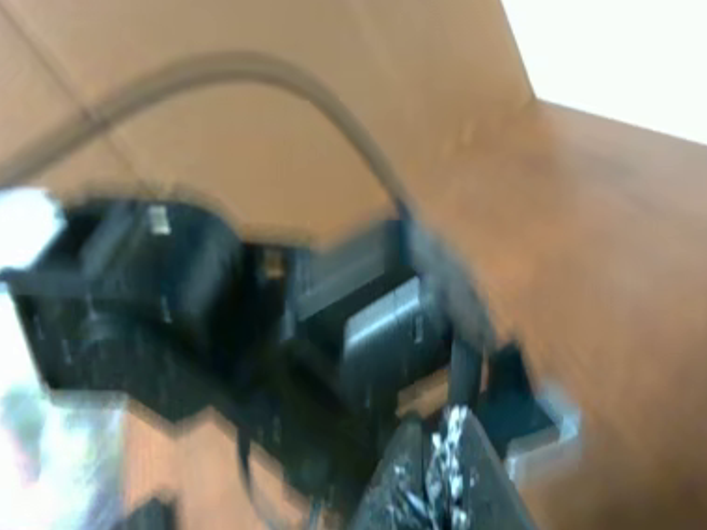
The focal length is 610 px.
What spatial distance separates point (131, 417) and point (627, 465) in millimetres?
641

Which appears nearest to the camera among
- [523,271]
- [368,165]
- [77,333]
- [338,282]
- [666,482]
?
[77,333]

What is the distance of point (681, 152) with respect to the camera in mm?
684

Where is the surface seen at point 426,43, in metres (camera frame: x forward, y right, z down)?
(0.909, 0.112, -0.337)

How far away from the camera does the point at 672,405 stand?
0.452 meters

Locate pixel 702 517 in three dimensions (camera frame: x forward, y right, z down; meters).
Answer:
(0.382, 0.233, 0.170)

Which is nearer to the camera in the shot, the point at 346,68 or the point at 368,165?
the point at 346,68

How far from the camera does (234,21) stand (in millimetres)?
830

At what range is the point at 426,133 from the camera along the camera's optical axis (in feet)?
3.167

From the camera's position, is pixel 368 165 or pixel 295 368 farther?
pixel 368 165

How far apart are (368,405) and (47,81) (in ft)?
2.442

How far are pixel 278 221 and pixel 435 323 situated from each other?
0.760m

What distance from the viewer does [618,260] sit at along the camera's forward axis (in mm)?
603

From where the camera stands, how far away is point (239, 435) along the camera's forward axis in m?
0.254

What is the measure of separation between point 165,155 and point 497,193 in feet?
1.532

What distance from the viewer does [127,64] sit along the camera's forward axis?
81.9 centimetres

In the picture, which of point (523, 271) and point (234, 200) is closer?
point (523, 271)

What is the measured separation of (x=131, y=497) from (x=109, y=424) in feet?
0.607

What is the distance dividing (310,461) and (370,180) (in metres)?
0.743

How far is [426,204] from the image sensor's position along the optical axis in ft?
2.915

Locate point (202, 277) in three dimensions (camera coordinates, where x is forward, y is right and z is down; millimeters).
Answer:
(240, -57, 5)

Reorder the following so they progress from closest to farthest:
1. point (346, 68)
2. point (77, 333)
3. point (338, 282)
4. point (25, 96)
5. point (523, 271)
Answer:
point (77, 333) < point (338, 282) < point (523, 271) < point (25, 96) < point (346, 68)

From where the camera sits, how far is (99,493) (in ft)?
2.582
